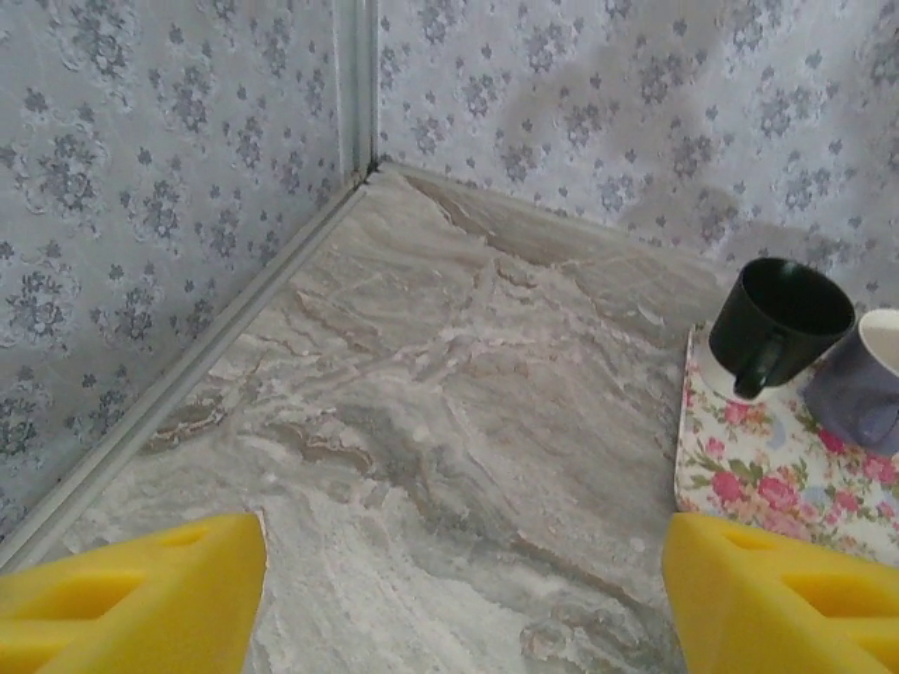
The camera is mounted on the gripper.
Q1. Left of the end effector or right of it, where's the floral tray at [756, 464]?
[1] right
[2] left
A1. 1

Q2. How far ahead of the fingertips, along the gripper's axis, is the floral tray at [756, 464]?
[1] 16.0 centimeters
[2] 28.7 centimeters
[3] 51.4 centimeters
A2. 2

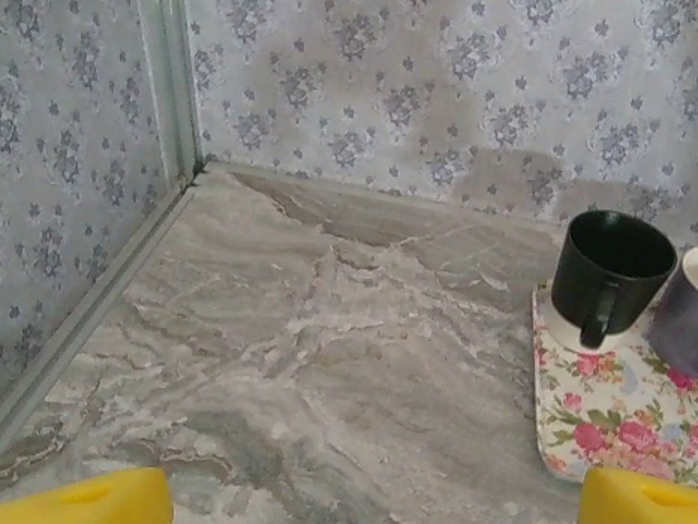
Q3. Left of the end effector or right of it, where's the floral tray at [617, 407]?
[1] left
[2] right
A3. 2

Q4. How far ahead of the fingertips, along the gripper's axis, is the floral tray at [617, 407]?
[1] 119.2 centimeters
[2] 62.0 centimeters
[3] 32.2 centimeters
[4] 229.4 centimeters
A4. 3

